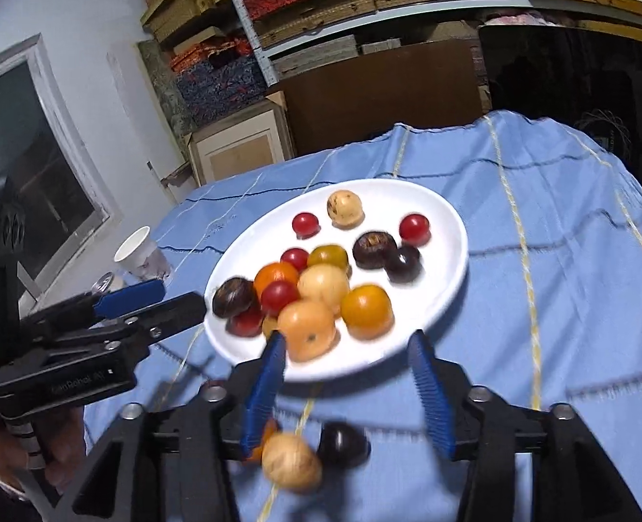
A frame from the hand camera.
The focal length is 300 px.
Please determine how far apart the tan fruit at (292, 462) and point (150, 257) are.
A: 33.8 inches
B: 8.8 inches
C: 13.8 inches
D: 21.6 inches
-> C
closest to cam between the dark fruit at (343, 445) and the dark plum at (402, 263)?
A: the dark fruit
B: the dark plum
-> A
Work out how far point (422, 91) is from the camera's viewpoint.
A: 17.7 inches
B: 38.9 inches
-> B
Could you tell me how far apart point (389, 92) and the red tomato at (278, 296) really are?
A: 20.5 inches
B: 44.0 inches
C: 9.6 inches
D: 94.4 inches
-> B
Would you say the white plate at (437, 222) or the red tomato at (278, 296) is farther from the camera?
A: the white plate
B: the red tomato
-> A
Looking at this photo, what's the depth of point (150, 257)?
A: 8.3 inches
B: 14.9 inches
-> B
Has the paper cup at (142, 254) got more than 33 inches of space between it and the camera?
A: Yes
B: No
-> B
